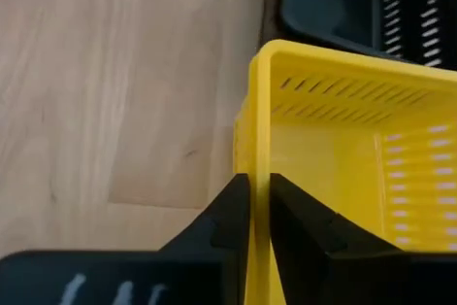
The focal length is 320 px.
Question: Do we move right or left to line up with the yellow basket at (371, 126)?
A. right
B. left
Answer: A

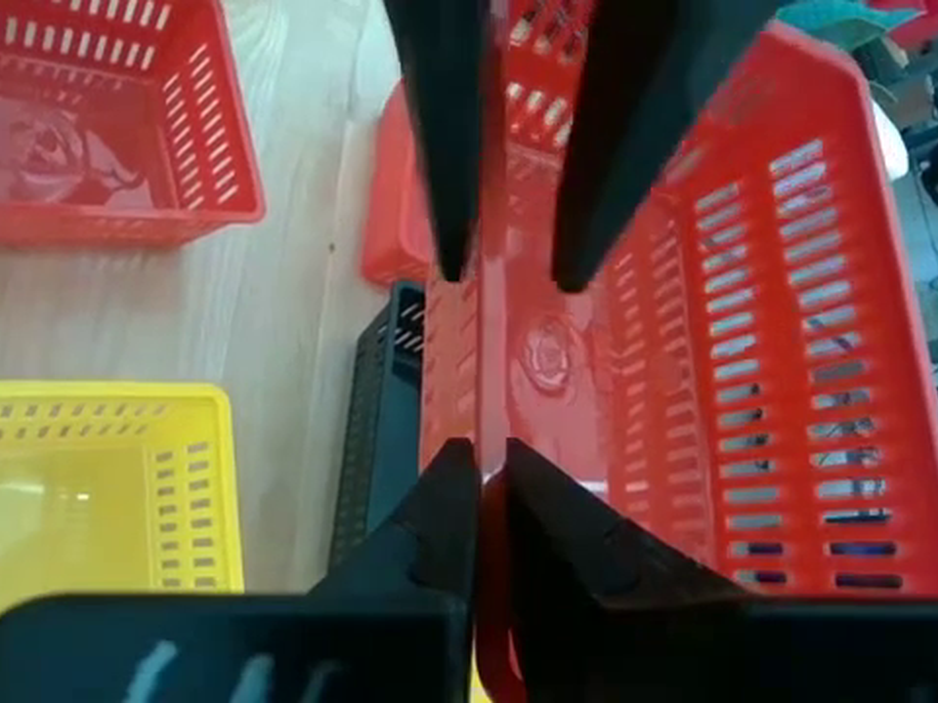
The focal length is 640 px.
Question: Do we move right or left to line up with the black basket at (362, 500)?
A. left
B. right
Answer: A

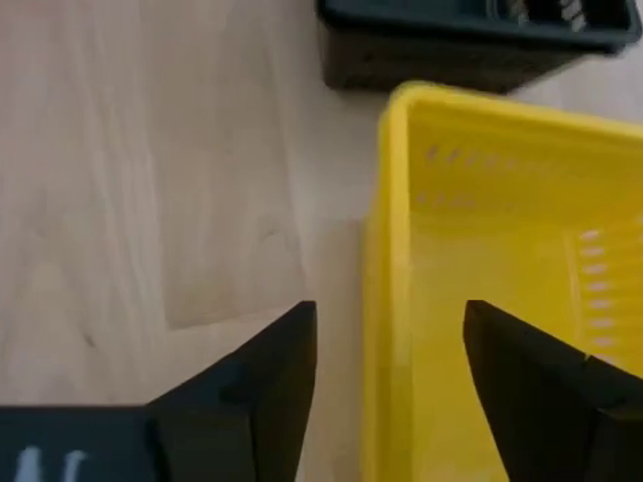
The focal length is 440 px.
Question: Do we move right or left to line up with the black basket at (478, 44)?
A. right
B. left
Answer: A

